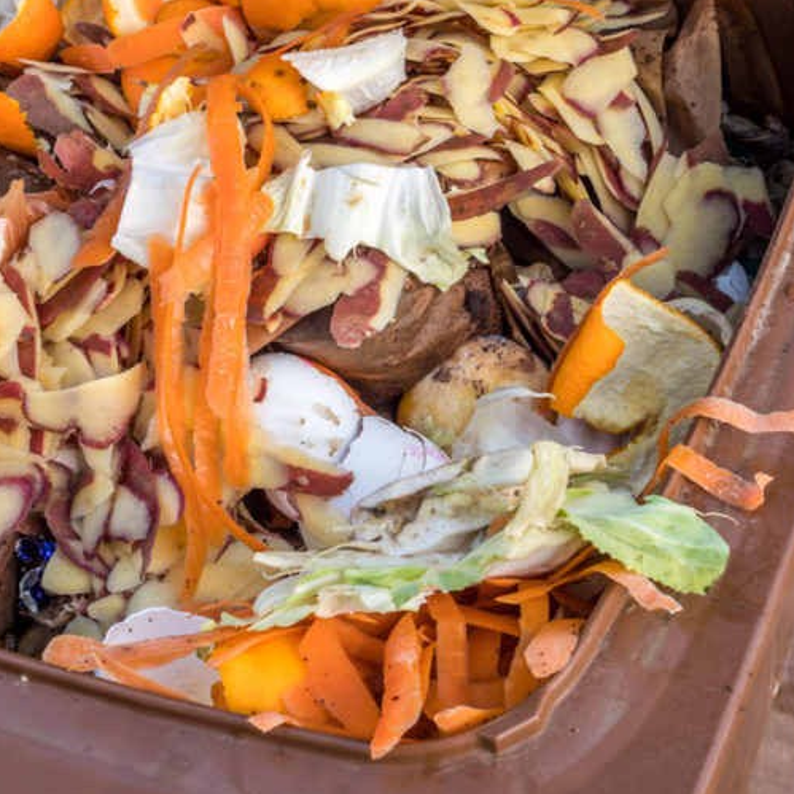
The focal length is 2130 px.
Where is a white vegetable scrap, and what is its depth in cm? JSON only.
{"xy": [371, 215], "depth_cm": 75.8}
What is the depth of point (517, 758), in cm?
61.8
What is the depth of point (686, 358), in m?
0.739
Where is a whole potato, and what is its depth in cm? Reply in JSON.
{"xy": [467, 385], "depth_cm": 78.0}
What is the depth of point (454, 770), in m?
0.618
